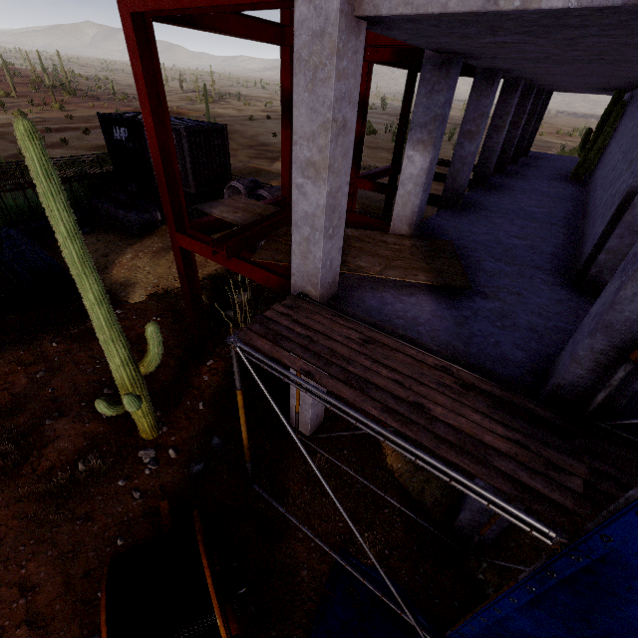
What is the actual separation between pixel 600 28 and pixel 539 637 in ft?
20.2

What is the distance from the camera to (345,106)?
4000mm

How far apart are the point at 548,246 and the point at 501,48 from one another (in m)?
5.29

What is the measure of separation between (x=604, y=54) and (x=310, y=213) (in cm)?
502

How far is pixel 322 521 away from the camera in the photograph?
20.5 feet

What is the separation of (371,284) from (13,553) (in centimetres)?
789

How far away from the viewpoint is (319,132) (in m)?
4.04

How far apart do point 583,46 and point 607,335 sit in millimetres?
3996

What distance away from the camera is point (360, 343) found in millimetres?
4379

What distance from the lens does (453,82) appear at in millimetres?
6469

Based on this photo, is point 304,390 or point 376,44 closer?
point 304,390

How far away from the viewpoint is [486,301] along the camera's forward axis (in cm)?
597

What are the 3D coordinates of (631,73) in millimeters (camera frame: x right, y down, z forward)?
(6900, -5425, 7043)

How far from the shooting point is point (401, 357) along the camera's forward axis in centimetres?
422

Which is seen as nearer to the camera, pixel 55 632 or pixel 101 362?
pixel 55 632

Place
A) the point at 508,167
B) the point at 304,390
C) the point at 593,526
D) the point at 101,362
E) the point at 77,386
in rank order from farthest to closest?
the point at 508,167 → the point at 101,362 → the point at 77,386 → the point at 304,390 → the point at 593,526

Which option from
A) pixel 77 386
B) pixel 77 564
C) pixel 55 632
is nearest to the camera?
pixel 55 632

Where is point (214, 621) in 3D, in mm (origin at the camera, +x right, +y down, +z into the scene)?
(-1194, 3468, 3656)

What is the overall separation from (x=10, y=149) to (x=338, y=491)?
5736 cm

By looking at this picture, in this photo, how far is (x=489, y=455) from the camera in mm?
3109

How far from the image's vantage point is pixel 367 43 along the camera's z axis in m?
6.88

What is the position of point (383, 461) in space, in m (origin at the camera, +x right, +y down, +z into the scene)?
(1.48, 3.26, 7.33)

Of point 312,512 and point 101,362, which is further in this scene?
point 101,362
